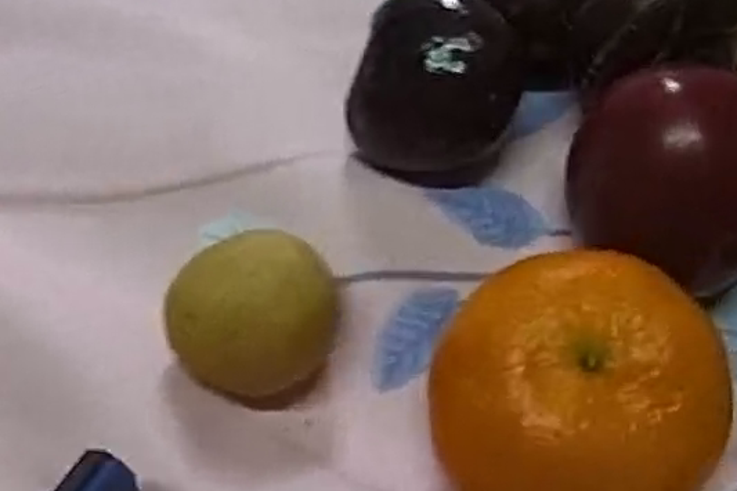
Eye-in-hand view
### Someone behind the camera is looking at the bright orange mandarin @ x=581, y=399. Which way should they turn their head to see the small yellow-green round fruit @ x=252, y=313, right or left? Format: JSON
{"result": "left"}

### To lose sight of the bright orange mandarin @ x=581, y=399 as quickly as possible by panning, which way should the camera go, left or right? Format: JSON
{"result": "left"}

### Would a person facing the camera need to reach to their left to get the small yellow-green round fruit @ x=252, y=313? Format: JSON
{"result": "no"}

